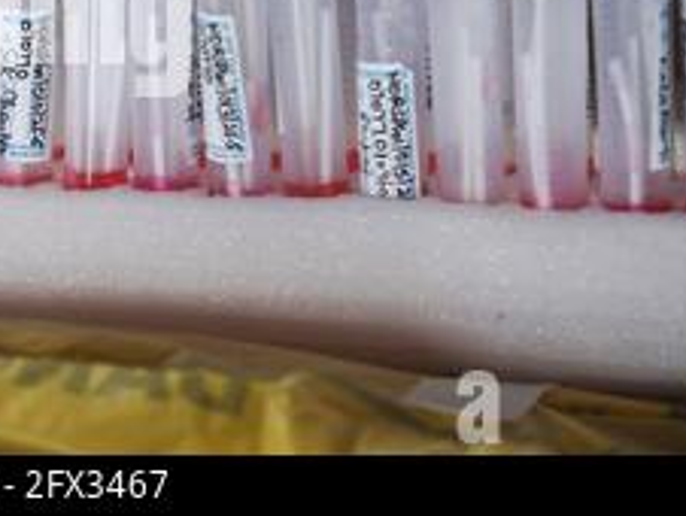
**Question:** So how long's the white adhesive label seen at (660, 92)? Roughly is fine. Use a full sentence.
**Answer:** Lengthwise, the white adhesive label seen at (660, 92) comes in at around 4 cm.

**Question:** Estimate the true distance between the transparent plastic tube seen at (465, 22) and the white adhesive label seen at (660, 92). Roughly is fine. Use a full sentence.
**Answer:** The real-world distance between the transparent plastic tube seen at (465, 22) and the white adhesive label seen at (660, 92) is approximately 5 cm.

**Question:** depth from camera for the transparent plastic tube seen at (465, 22)
Roughly is fine. Use a full sentence.
**Answer:** The transparent plastic tube seen at (465, 22) has a depth from the camera of 55 cm.

**Question:** Could you estimate how far the white adhesive label seen at (660, 92) is from the camera? Roughly is fine. Use a full sentence.
**Answer:** The depth of the white adhesive label seen at (660, 92) is 54 cm.

